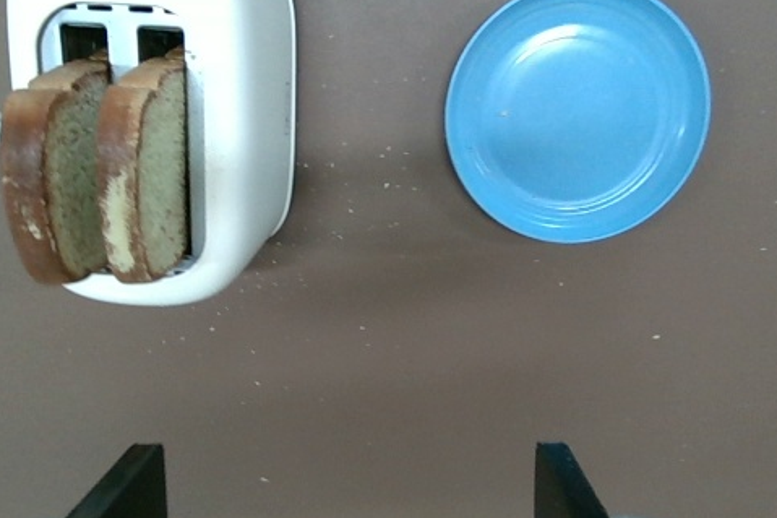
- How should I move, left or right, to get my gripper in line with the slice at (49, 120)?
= left
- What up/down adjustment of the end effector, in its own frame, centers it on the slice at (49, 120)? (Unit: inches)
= up: 3.8
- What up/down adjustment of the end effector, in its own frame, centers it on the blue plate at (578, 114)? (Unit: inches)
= up: 4.5
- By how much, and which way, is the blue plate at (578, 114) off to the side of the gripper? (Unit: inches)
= right: 6.1
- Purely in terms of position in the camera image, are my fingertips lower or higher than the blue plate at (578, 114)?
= lower
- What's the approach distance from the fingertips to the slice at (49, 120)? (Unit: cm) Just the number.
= 12.5
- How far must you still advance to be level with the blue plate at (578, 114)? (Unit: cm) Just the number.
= 33.7
